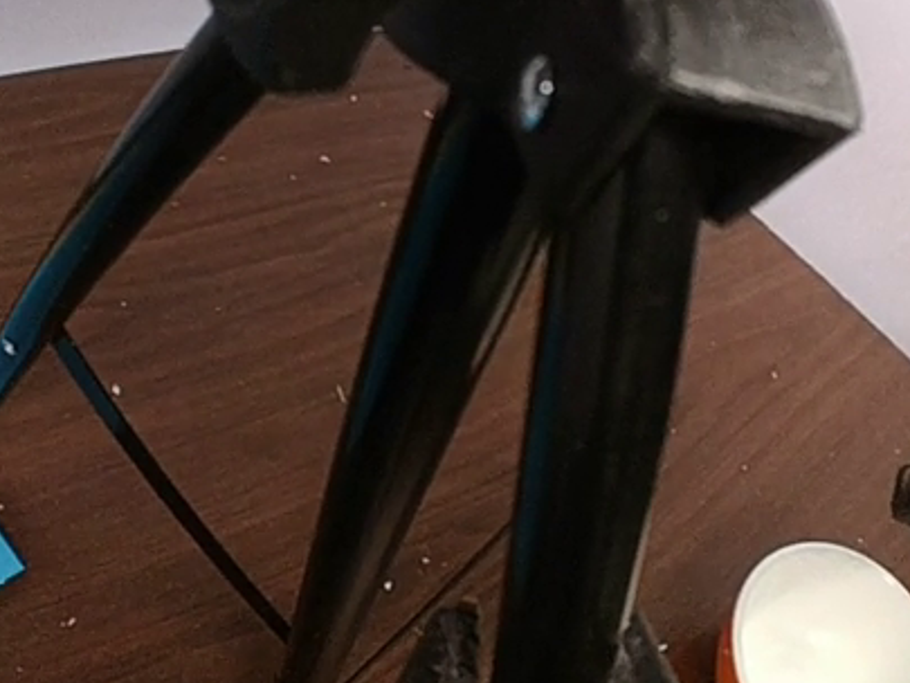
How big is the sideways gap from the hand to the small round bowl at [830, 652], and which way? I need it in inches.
right by 5.4
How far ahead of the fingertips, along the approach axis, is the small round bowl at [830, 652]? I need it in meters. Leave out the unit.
0.134
